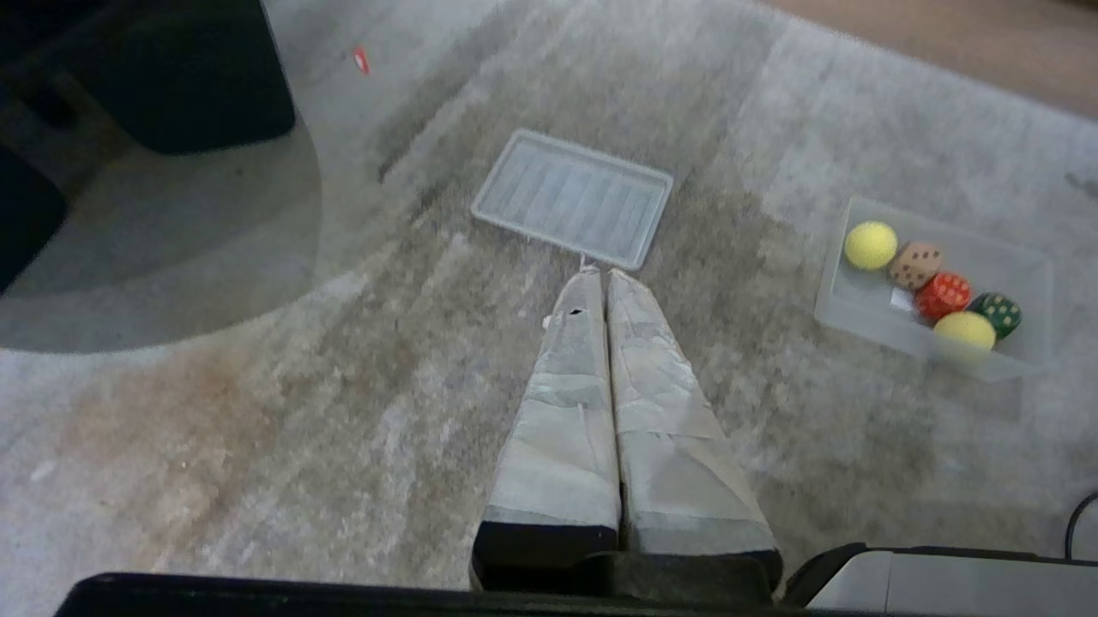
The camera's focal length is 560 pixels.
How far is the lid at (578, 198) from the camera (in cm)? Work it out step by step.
True size ≈ 27.3 cm
Edges: (492, 170), (657, 225)
Apparent size = sqrt((657 - 492)^2 + (225 - 170)^2) = 174 px
Depth = focal length * true size / apparent size = 560 * 27.3 / 174 = 87.9 cm
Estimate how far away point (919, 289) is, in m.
0.774
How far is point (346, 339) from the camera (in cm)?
75.8
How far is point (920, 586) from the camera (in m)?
0.405
